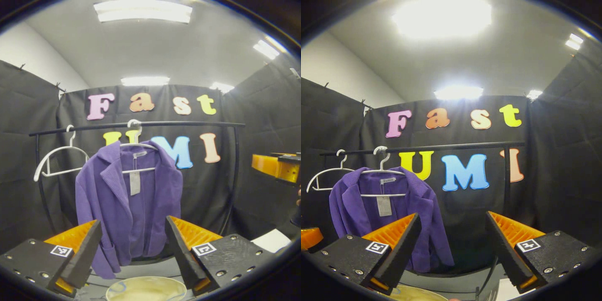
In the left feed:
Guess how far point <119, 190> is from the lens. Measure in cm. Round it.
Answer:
34 cm
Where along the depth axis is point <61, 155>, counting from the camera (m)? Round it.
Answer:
0.99 m
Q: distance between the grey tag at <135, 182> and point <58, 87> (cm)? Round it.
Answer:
154 cm
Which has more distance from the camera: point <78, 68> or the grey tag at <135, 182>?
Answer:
point <78, 68>
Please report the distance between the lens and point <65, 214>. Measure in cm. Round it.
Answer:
91 cm
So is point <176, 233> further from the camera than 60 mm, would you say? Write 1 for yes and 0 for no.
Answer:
1
